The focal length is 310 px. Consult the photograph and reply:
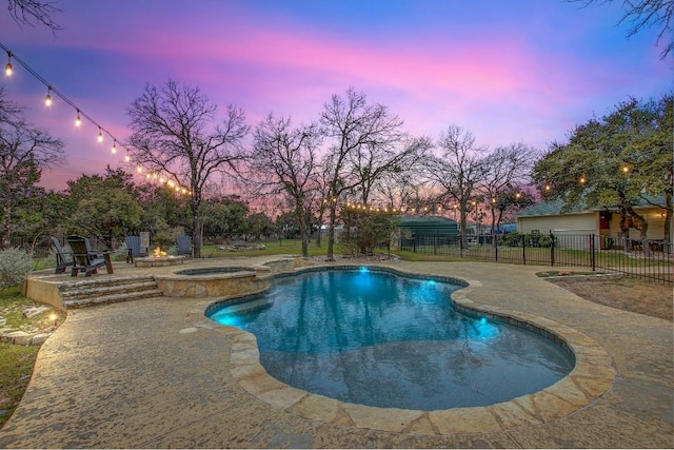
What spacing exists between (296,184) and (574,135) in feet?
43.1

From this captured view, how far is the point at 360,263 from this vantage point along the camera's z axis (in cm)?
1288

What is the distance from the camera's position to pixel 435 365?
147 inches

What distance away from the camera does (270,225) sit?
32.2 meters

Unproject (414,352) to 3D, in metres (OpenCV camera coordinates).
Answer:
(1.06, 1.74, 4.18)

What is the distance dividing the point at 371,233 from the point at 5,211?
58.9 feet

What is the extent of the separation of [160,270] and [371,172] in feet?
38.0

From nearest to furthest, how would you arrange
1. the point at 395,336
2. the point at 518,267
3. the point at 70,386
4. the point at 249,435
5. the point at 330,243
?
the point at 249,435, the point at 70,386, the point at 395,336, the point at 518,267, the point at 330,243

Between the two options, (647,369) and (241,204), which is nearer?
(647,369)

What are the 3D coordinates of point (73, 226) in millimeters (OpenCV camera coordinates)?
(-14781, 59, 17125)

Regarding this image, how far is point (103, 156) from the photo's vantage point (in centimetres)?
1167

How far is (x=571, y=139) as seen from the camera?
14086mm

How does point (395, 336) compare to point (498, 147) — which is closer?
point (395, 336)

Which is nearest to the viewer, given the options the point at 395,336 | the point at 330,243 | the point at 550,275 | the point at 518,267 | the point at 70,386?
the point at 70,386

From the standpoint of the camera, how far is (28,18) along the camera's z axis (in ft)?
9.66

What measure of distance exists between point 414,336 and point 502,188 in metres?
21.0

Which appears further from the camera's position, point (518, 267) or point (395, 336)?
point (518, 267)

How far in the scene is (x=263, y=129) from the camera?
593 inches

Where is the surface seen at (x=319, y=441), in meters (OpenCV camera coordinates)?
(-0.11, 1.32, 1.87)

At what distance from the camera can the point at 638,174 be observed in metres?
10.1

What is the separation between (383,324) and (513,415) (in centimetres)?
352

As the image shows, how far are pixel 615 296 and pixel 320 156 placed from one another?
12626 millimetres

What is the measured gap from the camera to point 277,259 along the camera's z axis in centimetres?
1100
